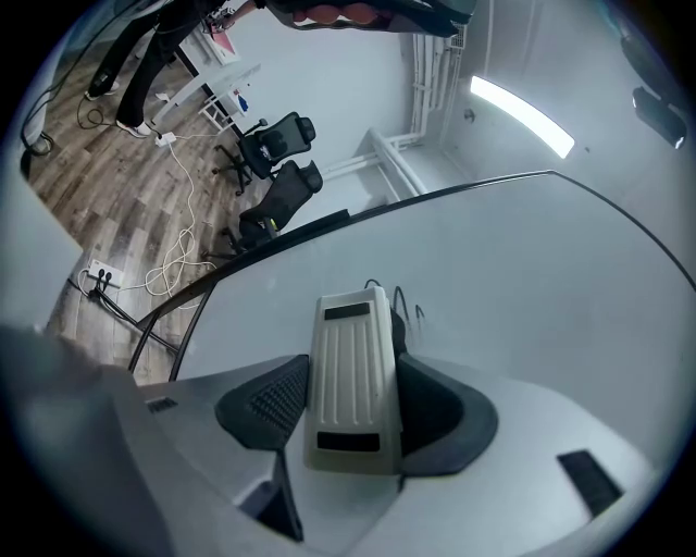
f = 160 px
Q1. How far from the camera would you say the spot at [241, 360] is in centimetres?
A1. 14.7 centimeters

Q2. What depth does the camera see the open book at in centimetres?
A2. I don't see the open book anywhere in the frame.

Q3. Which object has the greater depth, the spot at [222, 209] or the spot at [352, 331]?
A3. The spot at [222, 209]

